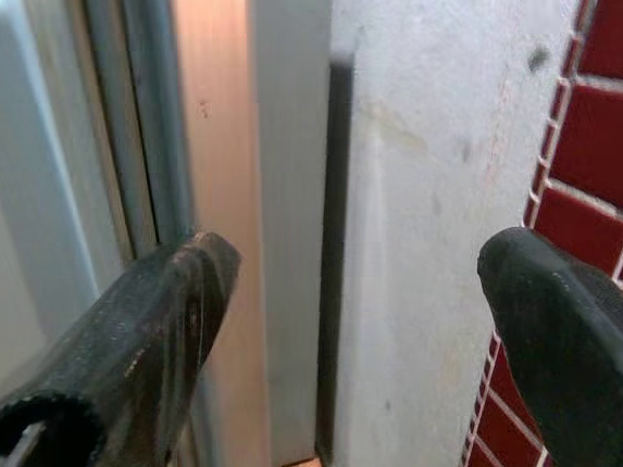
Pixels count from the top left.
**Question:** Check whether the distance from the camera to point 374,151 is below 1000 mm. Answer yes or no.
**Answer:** Yes.

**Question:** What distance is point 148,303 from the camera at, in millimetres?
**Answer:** Approximately 68 mm.

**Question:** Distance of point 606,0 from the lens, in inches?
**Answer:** Approximately 7.5 in.

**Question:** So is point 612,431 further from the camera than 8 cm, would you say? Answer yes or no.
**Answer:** No.

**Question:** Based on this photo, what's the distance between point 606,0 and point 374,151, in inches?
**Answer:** Approximately 13.2 in.

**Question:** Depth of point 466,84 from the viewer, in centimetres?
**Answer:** Approximately 34.0 cm.

